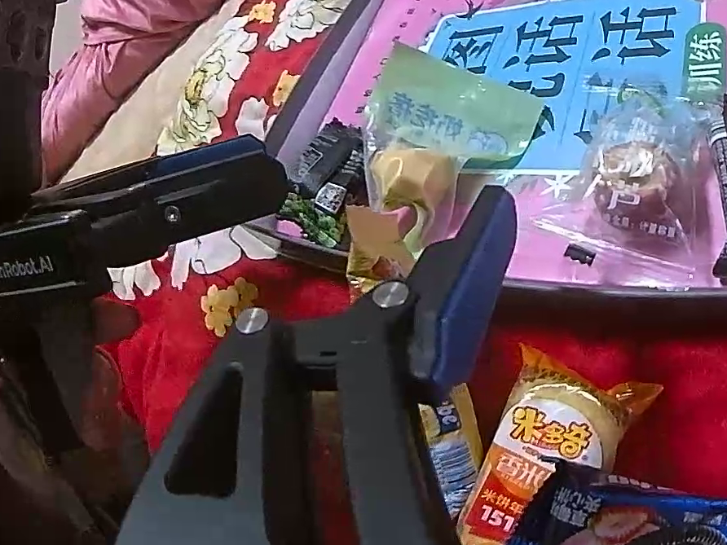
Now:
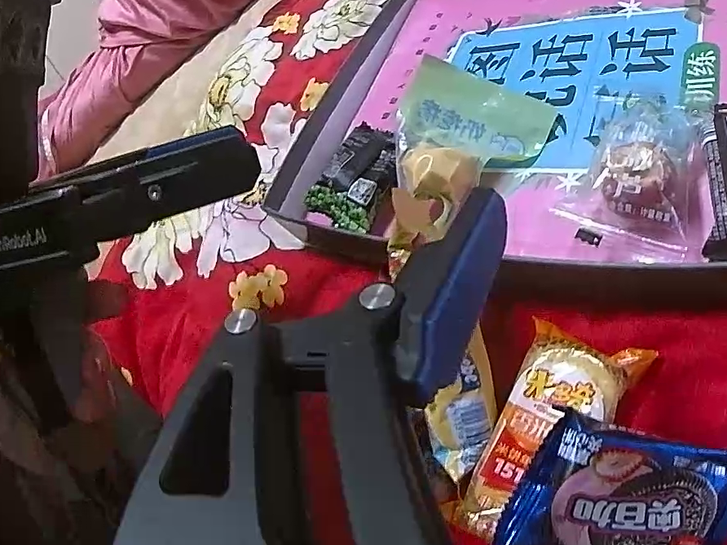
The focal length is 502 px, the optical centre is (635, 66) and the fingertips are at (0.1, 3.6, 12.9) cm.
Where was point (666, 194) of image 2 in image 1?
[669, 204]
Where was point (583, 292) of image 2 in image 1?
[576, 317]
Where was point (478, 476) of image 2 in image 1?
[463, 524]
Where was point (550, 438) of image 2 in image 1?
[542, 493]
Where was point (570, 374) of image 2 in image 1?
[562, 413]
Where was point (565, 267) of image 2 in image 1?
[553, 291]
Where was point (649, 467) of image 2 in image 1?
[655, 525]
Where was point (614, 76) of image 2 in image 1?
[608, 63]
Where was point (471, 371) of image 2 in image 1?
[450, 411]
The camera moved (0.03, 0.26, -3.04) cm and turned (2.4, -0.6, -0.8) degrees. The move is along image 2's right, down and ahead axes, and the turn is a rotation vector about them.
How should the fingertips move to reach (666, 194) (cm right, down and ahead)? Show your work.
In image 1: (669, 204)
Lens distortion: small
Without the rotation = (669, 204) rotated by (-2.4, 0.6, 0.8) degrees = (673, 228)
Disparity in y = 228 − 194 = 34 px
Pixels from centre = 228 − 66 = 162 px
Depth = (focal length × move down − pixels from centre × move ahead) ÷ disparity = (502 × 0.26 − 162 × (-3.04)) ÷ 34 = (130.52 − (-492.48)) ÷ 34 = 623 ÷ 34 = 18.3 cm
Right of the camera = (x − centre x) × depth ÷ focal length = (666 − 635) × 18.3 ÷ 502 = 1.1 cm
Down from the camera = (y − centre y) × depth ÷ focal length = (194 − 66) × 18.3 ÷ 502 = 4.7 cm
Offset = (right, down, depth) − fingertips = (1.1, 4.7, 18.3) − (0.1, 3.6, 12.9) = (1.0, 1.1, 5.4) cm
Between the fingers? no
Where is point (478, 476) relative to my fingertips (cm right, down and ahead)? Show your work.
In image 1: (463, 524)
Lens distortion: too large to triangulate
Estimated depth ≈ 12.3 cm
Right of the camera ≈ -5.5 cm
Down from the camera ≈ 14.2 cm
Offset = (right, down, depth) − fingertips = (-5.5, 14.2, 12.3) − (0.1, 3.6, 12.9) = (-5.6, 10.6, -0.6) cm
Between the fingers? no
